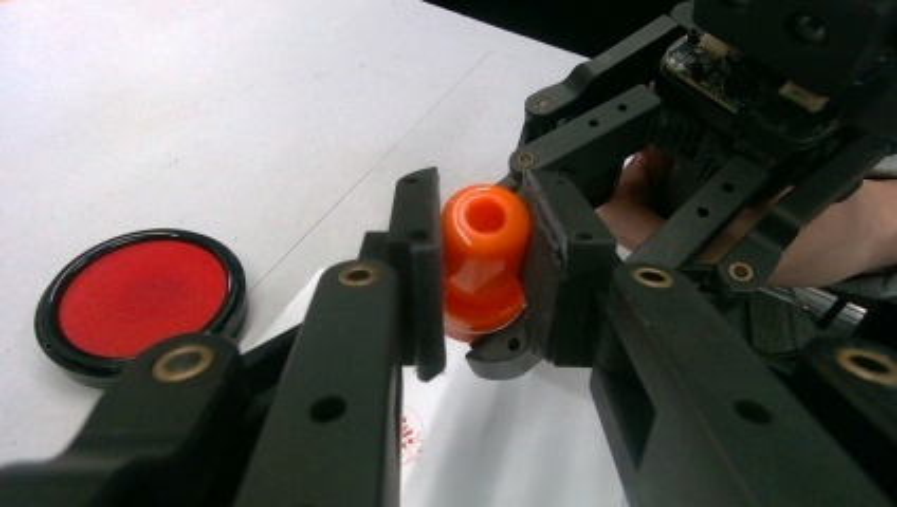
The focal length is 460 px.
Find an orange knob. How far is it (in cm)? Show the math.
Position in the image: (483, 214)
Edges: (485, 184), (485, 332)
Span in the image = 332 - 184 = 148 px
Physical span: about 3.5 cm
Distance = focal length * physical span / span in the image = 460 * 3.5 / 148 = 10.9 cm
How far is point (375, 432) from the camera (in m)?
0.049
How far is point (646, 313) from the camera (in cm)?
6.6
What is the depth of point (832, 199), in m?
0.112
